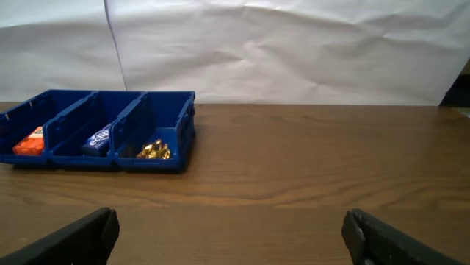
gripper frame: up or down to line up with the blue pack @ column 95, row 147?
down
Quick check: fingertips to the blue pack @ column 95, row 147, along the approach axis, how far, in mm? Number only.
240
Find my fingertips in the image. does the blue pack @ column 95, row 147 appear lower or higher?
higher
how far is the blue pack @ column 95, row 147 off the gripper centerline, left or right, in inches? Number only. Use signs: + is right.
-8.6
